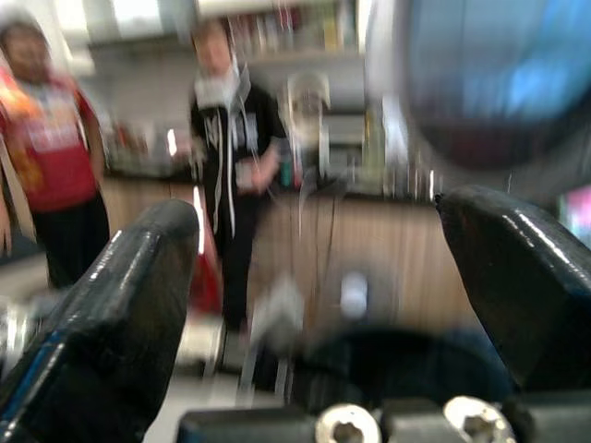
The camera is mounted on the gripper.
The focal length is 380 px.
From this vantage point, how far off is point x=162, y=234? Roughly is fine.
0.07 m
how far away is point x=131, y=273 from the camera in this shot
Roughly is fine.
0.07 m
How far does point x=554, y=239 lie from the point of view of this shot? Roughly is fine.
0.07 m
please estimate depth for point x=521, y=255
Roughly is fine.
0.07 m
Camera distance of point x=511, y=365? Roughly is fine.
0.08 m
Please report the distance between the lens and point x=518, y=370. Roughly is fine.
0.07 m
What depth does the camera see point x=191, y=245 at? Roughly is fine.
0.09 m
